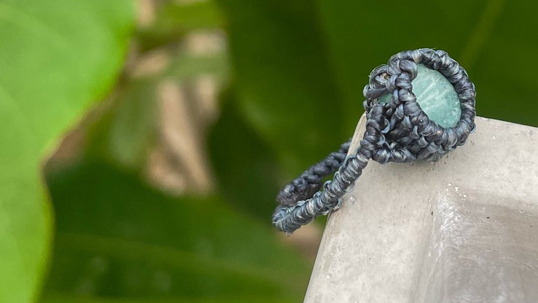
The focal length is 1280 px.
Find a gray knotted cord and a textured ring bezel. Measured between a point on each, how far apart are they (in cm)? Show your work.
Gray knotted cord: at (382, 136), depth ≈ 13.8 cm
Textured ring bezel: at (410, 103), depth ≈ 13.7 cm
Gap across the image ≈ 0.5 cm
Depth gap = 13.8 - 13.7 = 0.1 cm
Distance = √(gap across the image² + depth gap²) = √(0.5² + 0.1²) = 0.5 cm
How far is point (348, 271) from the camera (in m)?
0.13
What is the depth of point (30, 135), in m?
0.20
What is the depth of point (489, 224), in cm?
14.0
